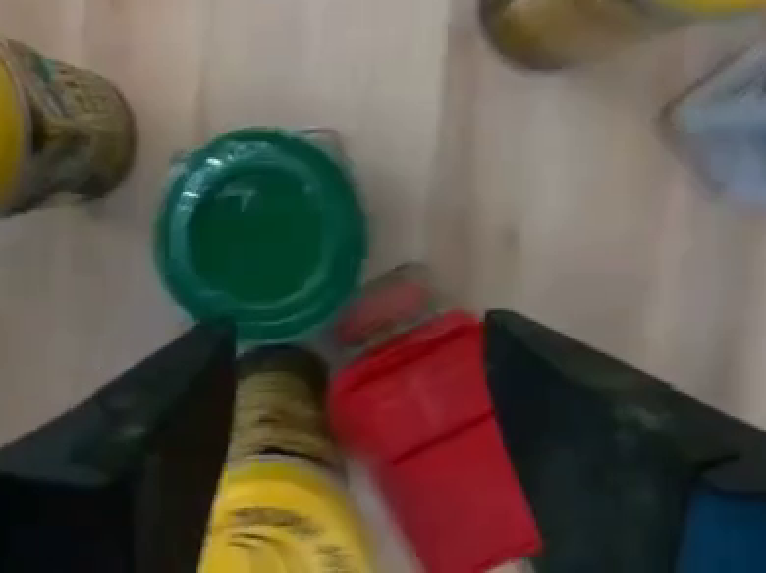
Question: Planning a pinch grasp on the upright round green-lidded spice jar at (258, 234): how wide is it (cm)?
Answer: 4.7 centimeters wide.

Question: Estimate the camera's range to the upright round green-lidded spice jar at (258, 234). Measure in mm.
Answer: It's 138 millimeters away.

